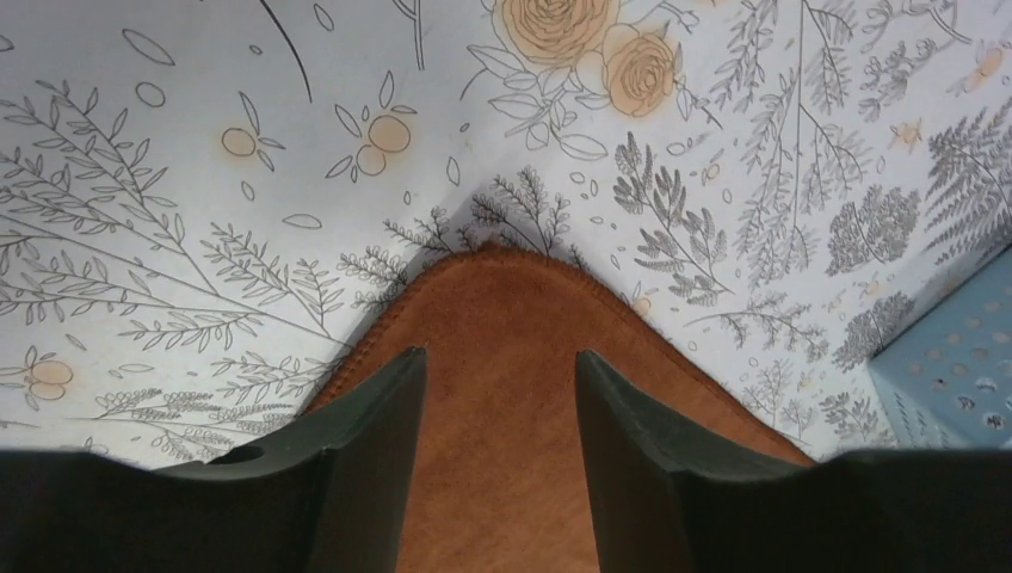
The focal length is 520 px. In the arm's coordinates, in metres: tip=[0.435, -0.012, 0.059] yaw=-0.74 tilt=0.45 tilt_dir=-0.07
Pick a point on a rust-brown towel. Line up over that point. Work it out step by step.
Rust-brown towel: at (500, 309)
Spot straight below the gripper: (451, 270)
Error right in the image ≈ 0.019 m
Error up in the image ≈ -0.023 m
Image right, in the arm's axes = (cos(yaw), sin(yaw)) = (cos(-0.74), sin(-0.74)) = (0.738, -0.674)
Image up, in the arm's axes = (-sin(yaw), cos(yaw)) = (0.674, 0.738)
Move = error right * image right + error up * image up = 0.019 * (0.738, -0.674) + (-0.023) * (0.674, 0.738) = (-0.001, -0.030) m
Target = tip + move = (0.435, -0.012) + (-0.001, -0.030) = (0.434, -0.042) m
Distance to move = sqrt((-0.001)^2 + (-0.030)^2) = 0.030 m
Lined up before the move (within 0.02 m)? 0.030 >= 0.02, so no
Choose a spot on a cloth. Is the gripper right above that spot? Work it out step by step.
Cloth: at (265, 149)
Spot straight below the gripper: (451, 270)
Error right in the image ≈ -0.051 m
Error up in the image ≈ 0.052 m
Image right, in the arm's axes = (cos(yaw), sin(yaw)) = (cos(-0.74), sin(-0.74)) = (0.738, -0.674)
Image up, in the arm's axes = (-sin(yaw), cos(yaw)) = (0.674, 0.738)
Move = error right * image right + error up * image up = -0.051 * (0.738, -0.674) + 0.052 * (0.674, 0.738) = (-0.003, 0.073) m
Target = tip + move = (0.435, -0.012) + (-0.003, 0.073) = (0.432, 0.061) m
Distance to move = sqrt((-0.003)^2 + 0.073^2) = 0.073 m
Lined up (within 0.02 m)? 0.073 >= 0.02, so no
